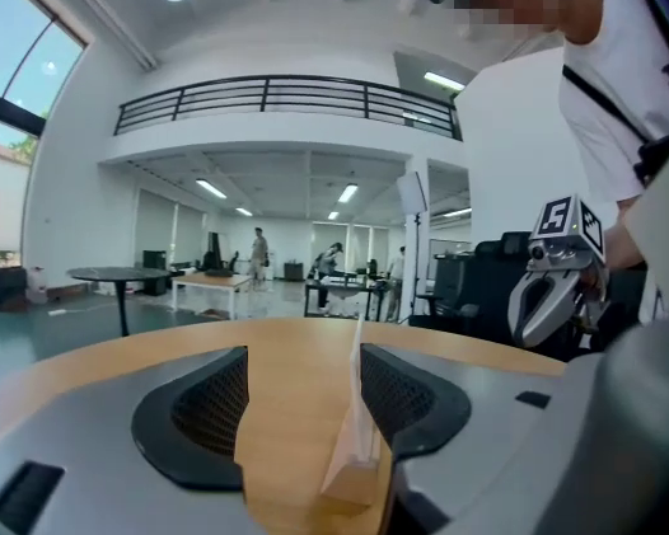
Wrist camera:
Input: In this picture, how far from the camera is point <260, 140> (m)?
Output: Close to 1.850 m.
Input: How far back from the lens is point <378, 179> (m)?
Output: Its depth is about 3.446 m.
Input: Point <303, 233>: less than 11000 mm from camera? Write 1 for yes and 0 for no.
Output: 1
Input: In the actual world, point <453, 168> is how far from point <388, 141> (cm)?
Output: Roughly 99.9 cm in a straight line.
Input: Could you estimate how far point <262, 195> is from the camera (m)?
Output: Point <262, 195> sits about 4.378 m away.
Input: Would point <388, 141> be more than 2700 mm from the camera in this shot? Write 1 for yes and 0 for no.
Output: 0
